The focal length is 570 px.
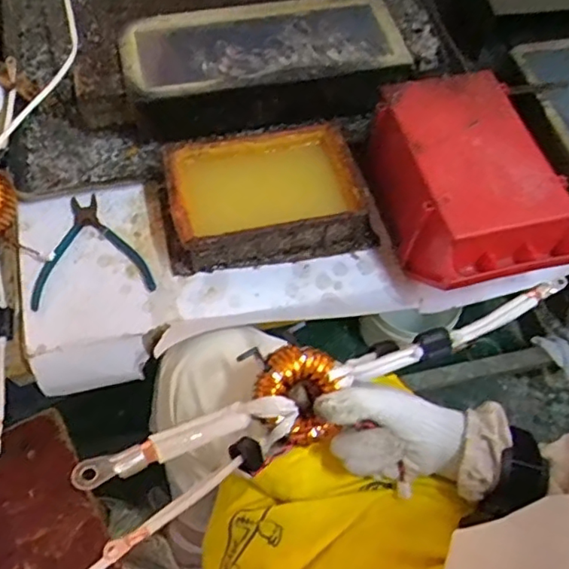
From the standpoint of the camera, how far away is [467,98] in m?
0.642

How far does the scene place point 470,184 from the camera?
580 mm

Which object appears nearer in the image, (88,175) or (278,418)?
(278,418)

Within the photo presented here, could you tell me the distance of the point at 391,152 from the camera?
0.646 metres

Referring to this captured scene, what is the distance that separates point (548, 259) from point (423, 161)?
16.2 centimetres

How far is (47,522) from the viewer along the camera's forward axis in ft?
2.035

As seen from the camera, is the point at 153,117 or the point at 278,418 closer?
the point at 278,418

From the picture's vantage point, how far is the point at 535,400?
149.5cm

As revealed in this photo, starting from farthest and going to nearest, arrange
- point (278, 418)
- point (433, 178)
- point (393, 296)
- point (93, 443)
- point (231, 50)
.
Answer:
point (93, 443) > point (231, 50) > point (393, 296) > point (433, 178) > point (278, 418)

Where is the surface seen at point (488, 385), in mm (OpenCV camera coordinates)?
(531, 262, 1493)

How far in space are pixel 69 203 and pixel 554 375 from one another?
1.294 metres

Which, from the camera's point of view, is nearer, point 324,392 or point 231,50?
point 324,392

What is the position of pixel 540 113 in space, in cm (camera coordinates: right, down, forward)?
(31.3, -21.0, 69.8)

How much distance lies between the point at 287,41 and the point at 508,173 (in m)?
0.312

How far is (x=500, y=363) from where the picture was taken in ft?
4.374

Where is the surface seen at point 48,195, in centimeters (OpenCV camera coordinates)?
(-27.6, -10.4, 66.5)

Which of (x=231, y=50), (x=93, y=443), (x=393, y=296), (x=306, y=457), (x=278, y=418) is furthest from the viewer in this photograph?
(x=93, y=443)

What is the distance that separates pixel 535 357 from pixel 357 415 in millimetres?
1055

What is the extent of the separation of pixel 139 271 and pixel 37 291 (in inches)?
4.25

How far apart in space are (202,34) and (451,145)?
0.344 meters

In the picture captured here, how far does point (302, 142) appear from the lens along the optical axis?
684 mm

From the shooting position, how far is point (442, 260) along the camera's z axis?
1.891ft

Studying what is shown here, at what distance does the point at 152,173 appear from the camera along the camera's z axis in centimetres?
68.7
